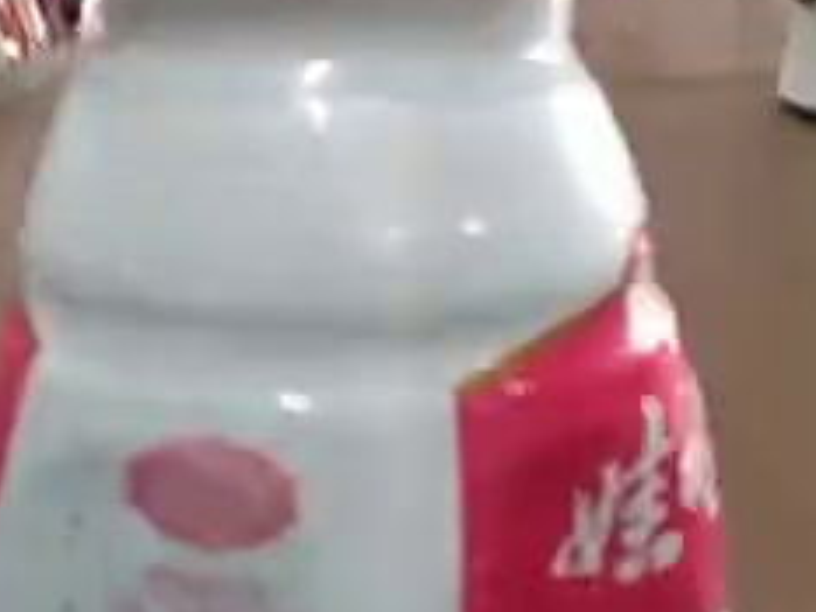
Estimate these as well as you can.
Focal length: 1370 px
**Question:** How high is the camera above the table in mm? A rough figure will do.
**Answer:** It's 331 mm up.

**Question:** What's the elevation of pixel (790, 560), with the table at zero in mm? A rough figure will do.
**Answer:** Its height is 0 mm.

